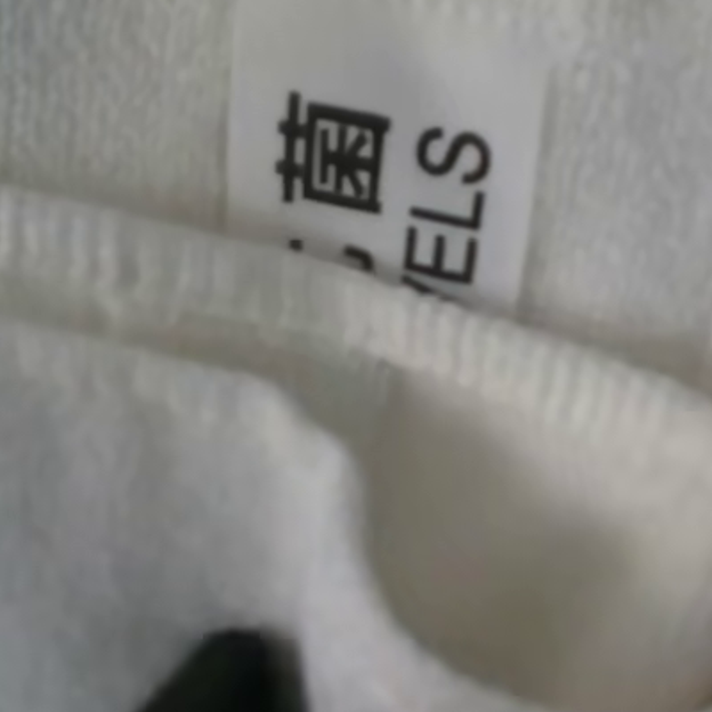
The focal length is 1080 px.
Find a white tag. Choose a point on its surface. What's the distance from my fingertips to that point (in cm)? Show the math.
Where the fingertips would meet: pixel (513, 655), depth ≈ 12.0 cm
White tag: pixel (390, 159), depth ≈ 10.5 cm
Forward = object depth − fingertip depth = 10.5 − 12.0 = -1.5 cm
Right of the fingertips ≈ -1.2 cm
Down from the fingertips ≈ -5.2 cm
Total distance = √(forward² + right² + down²) = √((-1.5)² + (-1.2)² + (-5.2)²) = 5.5 cm
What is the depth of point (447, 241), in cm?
10.7
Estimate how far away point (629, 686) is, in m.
0.104
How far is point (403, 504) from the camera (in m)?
0.110
